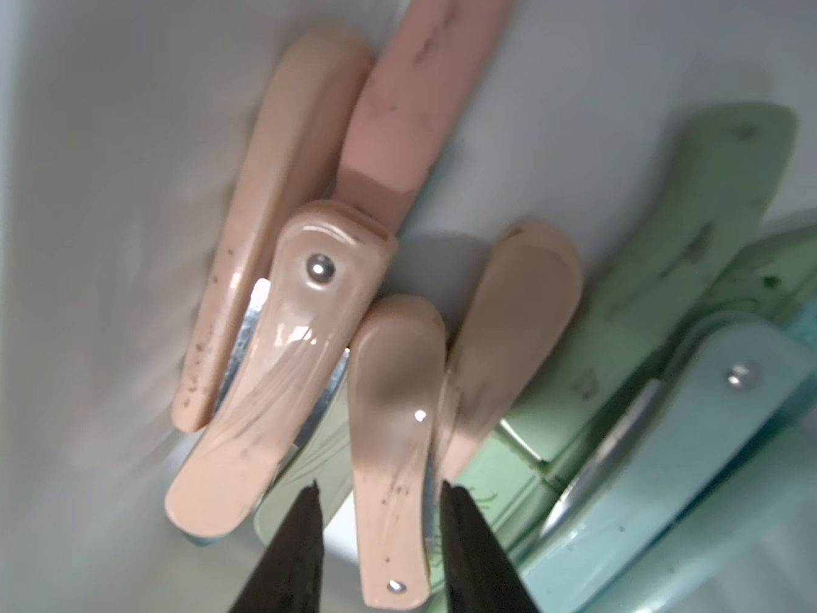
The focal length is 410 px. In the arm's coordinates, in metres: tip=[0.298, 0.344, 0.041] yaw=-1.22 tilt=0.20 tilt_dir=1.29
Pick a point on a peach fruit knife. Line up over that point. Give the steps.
Peach fruit knife: pixel (393, 442)
Going straight down, the gripper lands at: (394, 486)
Gap right in the image ≈ 0.000 m
Gap up in the image ≈ 0.012 m
Image right, in the arm's axes = (cos(yaw), sin(yaw)) = (cos(-1.22), sin(-1.22)) = (0.344, -0.939)
Image up, in the arm's axes = (-sin(yaw), cos(yaw)) = (0.939, 0.344)
Move = gap right · image right + gap up · image up = 0.000 · (0.344, -0.939) + 0.012 · (0.939, 0.344) = (0.011, 0.004) m
New position = tip + move = (0.298, 0.344) + (0.011, 0.004) = (0.309, 0.348) m
Length of the move = √(0.011² + 0.004²) = 0.012 m
Lined up already (within 0.02 m)? 0.012 < 0.02, so yes
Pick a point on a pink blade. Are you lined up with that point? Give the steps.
Pink blade: pixel (429, 73)
Going straight down, the gripper lands at: (394, 486)
Gap right in the image ≈ 0.005 m
Gap up in the image ≈ 0.087 m
Image right, in the arm's axes = (cos(yaw), sin(yaw)) = (cos(-1.22), sin(-1.22)) = (0.344, -0.939)
Image up, in the arm's axes = (-sin(yaw), cos(yaw)) = (0.939, 0.344)
Move = gap right · image right + gap up · image up = 0.005 · (0.344, -0.939) + 0.087 · (0.939, 0.344) = (0.083, 0.025) m
New position = tip + move = (0.298, 0.344) + (0.083, 0.025) = (0.381, 0.369) m
Length of the move = √(0.083² + 0.025²) = 0.087 m
Lined up (within 0.02 m)? 0.087 ≥ 0.02, so no
